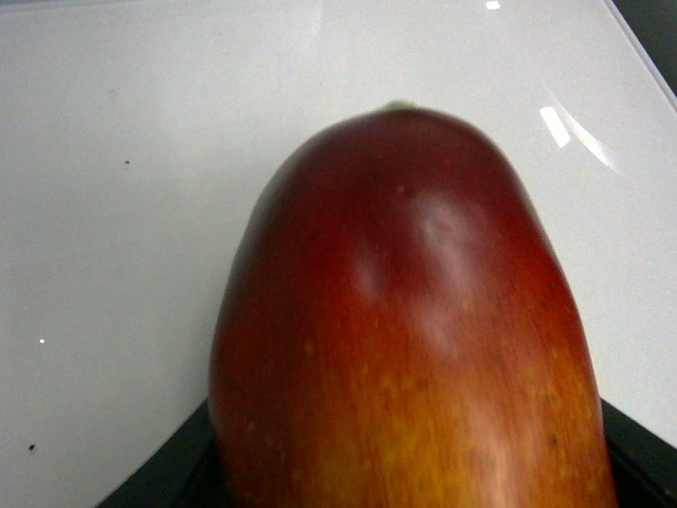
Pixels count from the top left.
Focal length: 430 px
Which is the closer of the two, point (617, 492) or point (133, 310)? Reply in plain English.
Going with point (617, 492).

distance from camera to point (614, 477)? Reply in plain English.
68 millimetres, roughly.

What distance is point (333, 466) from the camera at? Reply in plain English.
About 56 millimetres.

